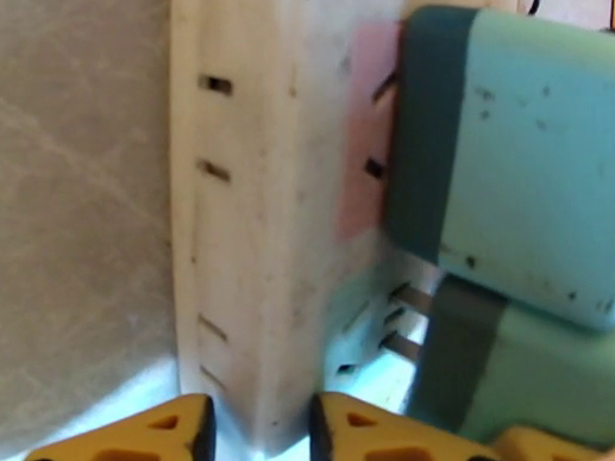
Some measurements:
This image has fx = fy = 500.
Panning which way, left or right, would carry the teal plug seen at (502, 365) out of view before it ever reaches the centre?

Left.

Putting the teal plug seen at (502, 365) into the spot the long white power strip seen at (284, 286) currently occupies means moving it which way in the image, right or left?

Left.

